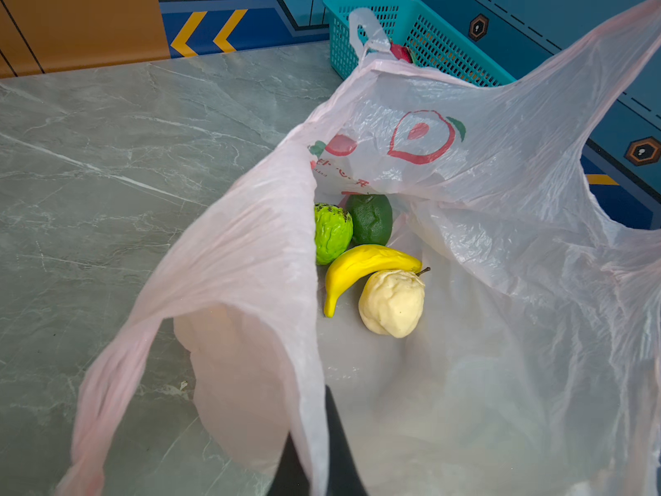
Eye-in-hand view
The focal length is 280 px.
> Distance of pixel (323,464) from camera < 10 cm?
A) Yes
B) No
A
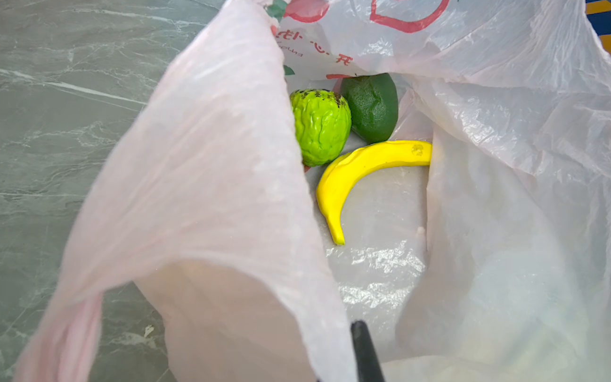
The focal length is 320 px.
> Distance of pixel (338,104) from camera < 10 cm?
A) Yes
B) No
B
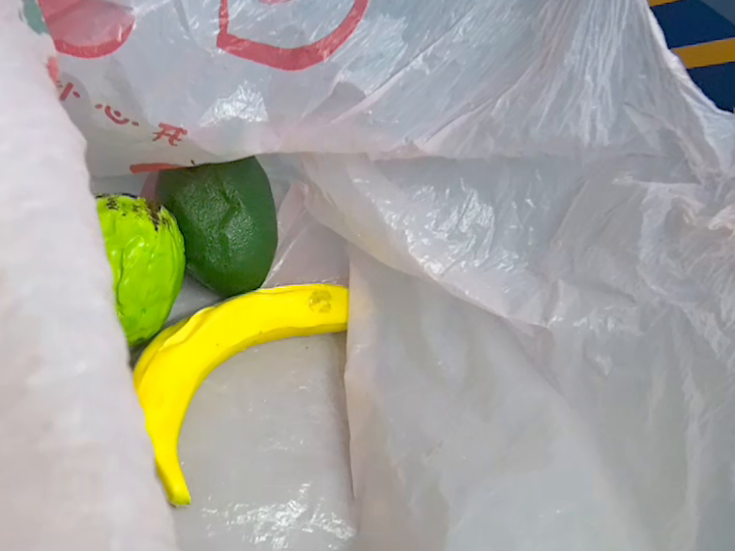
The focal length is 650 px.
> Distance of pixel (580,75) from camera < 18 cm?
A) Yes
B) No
B
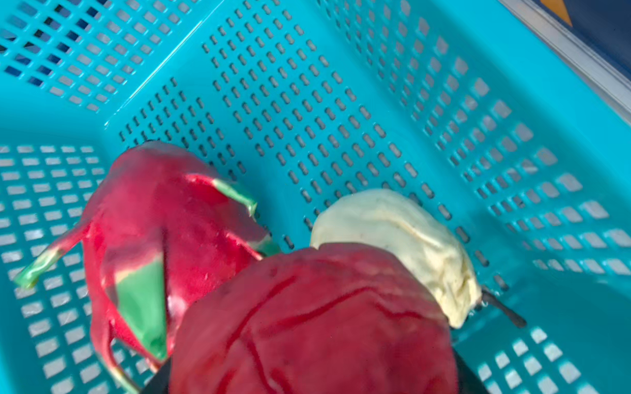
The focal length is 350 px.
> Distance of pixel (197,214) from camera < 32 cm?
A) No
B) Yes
B
